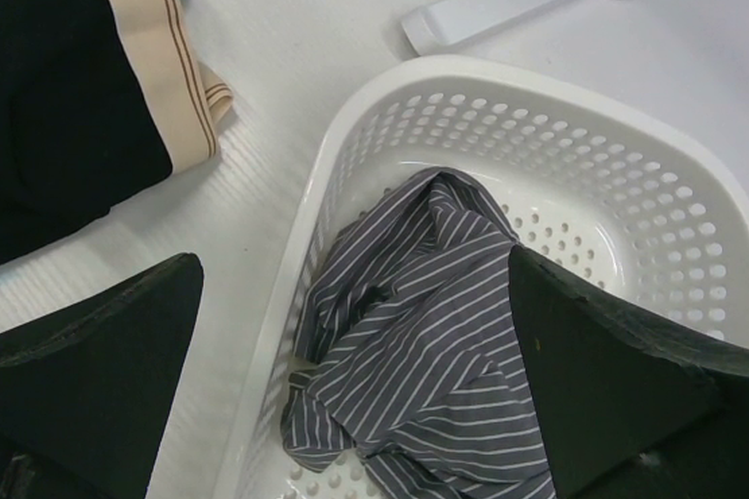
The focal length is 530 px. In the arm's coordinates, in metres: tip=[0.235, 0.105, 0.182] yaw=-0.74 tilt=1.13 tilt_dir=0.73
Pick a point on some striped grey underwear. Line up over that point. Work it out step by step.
Striped grey underwear: pixel (418, 385)
Going straight down, the gripper lands at: (309, 291)
Offset right in the picture ≈ 0.045 m
Offset up in the picture ≈ -0.043 m
Picture right, in the arm's axes = (cos(yaw), sin(yaw)) = (cos(-0.74), sin(-0.74)) = (0.738, -0.674)
Picture up, in the arm's axes = (-sin(yaw), cos(yaw)) = (0.674, 0.738)
Move = offset right × picture right + offset up × picture up = 0.045 × (0.738, -0.674) + (-0.043) × (0.674, 0.738) = (0.004, -0.062) m
Goal = tip + move = (0.235, 0.105) + (0.004, -0.062) = (0.239, 0.043) m
Distance to move = √(0.004² + (-0.062)²) = 0.062 m
Already lined up (within 0.02 m)? 0.062 ≥ 0.02, so no
